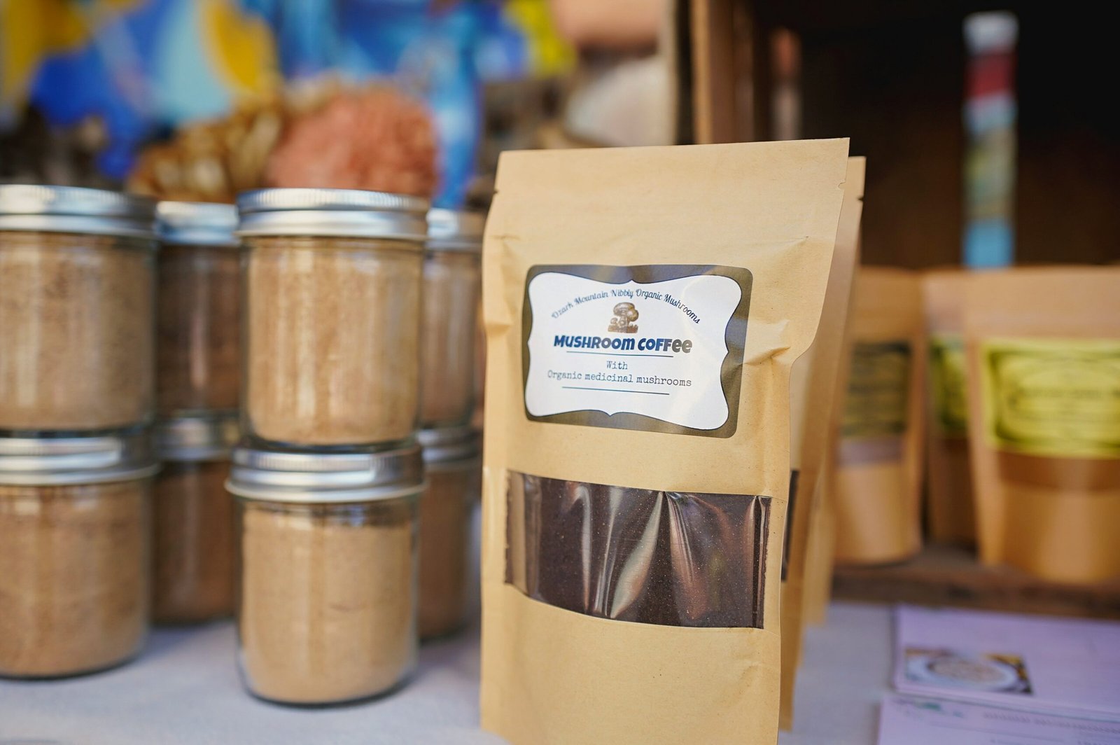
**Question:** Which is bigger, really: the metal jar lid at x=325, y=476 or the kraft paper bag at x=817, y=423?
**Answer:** The kraft paper bag.

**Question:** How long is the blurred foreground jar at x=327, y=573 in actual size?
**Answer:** Approx. 0.091 meters.

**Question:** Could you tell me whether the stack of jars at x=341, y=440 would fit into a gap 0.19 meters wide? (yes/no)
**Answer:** Yes.

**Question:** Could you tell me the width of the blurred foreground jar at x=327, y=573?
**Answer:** Approx. 0.063 meters.

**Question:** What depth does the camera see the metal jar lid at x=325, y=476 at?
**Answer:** Approx. 0.434 meters.

